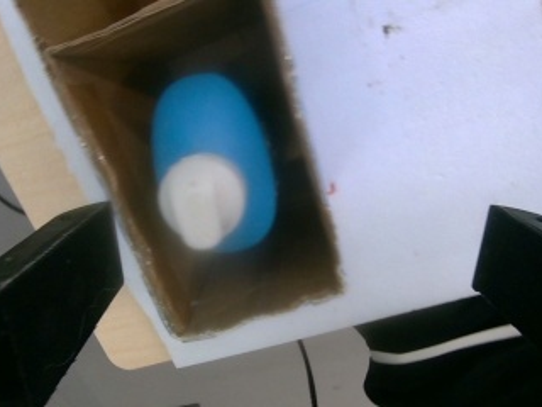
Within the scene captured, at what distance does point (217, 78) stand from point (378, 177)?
0.670 ft

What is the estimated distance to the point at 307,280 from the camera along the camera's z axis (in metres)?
0.198

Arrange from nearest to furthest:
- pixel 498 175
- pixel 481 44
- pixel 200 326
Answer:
pixel 200 326
pixel 481 44
pixel 498 175

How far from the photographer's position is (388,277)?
36.0 centimetres

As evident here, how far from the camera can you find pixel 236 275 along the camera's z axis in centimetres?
23.6

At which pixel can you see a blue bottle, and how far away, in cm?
[214,160], 13.8 cm

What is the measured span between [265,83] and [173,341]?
0.952ft

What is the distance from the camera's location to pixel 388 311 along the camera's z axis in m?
0.373

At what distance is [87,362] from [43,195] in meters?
1.117

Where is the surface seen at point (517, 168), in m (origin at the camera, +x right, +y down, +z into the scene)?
(0.213, -0.030, 0.322)

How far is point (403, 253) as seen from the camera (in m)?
0.352

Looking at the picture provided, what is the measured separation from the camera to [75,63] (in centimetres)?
16.9

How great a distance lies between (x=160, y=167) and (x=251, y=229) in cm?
5.0

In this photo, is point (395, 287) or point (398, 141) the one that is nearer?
point (398, 141)

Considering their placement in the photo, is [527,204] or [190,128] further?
[527,204]

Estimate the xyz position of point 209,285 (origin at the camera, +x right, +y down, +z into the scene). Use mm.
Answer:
(-40, 53, 235)

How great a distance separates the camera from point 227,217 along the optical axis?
0.135m

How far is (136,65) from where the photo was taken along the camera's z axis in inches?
9.33
